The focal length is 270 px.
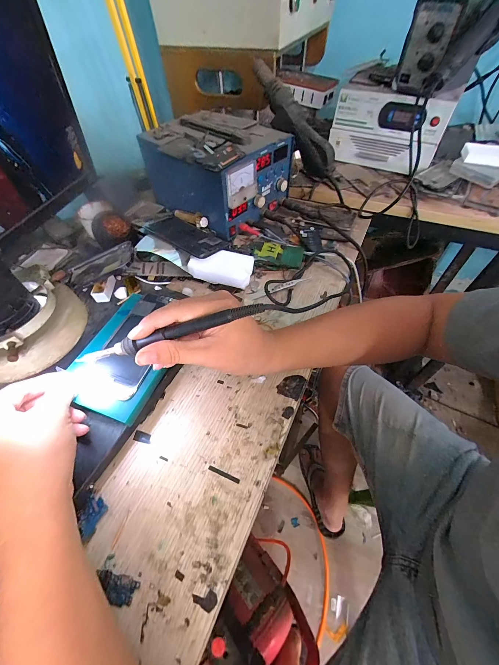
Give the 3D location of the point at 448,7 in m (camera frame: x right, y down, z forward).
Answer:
(0.335, -0.548, 0.455)

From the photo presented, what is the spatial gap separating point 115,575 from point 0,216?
483mm

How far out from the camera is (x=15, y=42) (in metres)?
0.354

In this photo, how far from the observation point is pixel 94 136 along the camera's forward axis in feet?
2.120

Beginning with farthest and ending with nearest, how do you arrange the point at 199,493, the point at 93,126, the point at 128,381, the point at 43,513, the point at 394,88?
1. the point at 93,126
2. the point at 394,88
3. the point at 128,381
4. the point at 199,493
5. the point at 43,513

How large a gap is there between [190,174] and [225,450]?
432 mm

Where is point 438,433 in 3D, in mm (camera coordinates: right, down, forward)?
(357, 191, 511)

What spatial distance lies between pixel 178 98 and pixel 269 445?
837 millimetres

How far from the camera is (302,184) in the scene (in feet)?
2.120

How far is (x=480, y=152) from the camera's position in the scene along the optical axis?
58.1cm

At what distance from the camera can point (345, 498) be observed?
76.9 centimetres

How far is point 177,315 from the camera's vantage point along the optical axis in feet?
0.854

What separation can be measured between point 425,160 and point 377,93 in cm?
17.9

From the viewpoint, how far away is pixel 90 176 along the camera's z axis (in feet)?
1.716

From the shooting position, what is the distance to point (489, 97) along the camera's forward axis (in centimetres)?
69.3

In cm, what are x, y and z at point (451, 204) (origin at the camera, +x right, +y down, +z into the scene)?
(43.5, -27.5, 58.0)

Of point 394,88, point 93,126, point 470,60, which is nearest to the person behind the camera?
point 470,60

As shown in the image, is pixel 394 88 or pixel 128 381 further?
pixel 394 88

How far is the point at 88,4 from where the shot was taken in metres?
0.546

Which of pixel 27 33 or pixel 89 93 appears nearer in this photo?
pixel 27 33

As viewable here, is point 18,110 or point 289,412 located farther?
point 18,110

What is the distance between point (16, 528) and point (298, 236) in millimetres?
513

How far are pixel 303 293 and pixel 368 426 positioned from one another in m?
0.335
